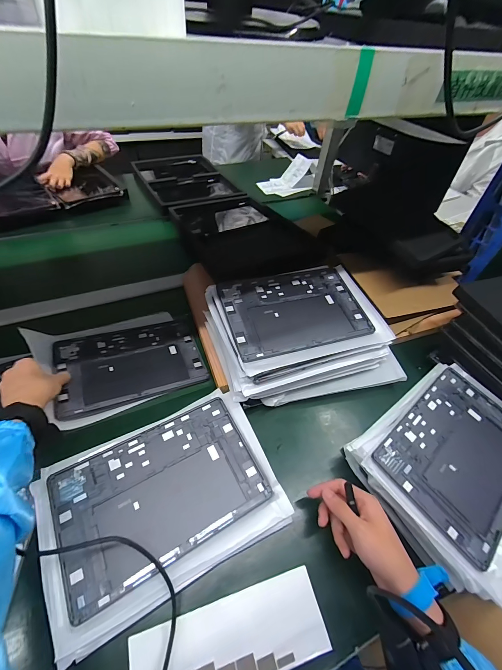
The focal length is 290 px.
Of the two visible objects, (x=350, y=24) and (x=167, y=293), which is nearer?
(x=350, y=24)

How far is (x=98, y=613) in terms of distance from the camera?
1.045 feet

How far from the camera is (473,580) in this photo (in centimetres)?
33.4

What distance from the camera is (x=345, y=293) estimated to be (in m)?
0.580

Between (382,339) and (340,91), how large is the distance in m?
0.377

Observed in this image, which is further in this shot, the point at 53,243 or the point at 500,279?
the point at 53,243

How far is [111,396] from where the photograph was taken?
1.662 feet

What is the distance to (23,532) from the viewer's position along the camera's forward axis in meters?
0.294

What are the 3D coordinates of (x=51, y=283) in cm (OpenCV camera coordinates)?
(-70.0, -18.0, 103.4)

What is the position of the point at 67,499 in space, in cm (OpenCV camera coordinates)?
(-23.6, 21.2, 37.8)

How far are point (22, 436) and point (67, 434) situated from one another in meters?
0.117

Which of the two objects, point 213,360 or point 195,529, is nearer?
point 195,529

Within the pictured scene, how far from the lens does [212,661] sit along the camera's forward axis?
32.7 centimetres

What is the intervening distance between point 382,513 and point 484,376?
0.330 metres

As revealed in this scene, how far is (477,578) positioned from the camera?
33.6 centimetres

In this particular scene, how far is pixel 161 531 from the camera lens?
36.9 cm

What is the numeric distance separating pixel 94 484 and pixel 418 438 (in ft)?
1.526

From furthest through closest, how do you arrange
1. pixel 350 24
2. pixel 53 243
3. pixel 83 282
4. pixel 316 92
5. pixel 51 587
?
pixel 83 282 → pixel 53 243 → pixel 350 24 → pixel 51 587 → pixel 316 92

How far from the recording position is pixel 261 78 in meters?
0.237

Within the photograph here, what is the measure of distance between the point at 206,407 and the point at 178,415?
0.046m

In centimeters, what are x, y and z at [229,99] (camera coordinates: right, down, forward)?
(-1.8, -18.9, 23.6)

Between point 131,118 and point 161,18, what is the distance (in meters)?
0.069

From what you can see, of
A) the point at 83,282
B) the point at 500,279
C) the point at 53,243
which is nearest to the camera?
the point at 500,279
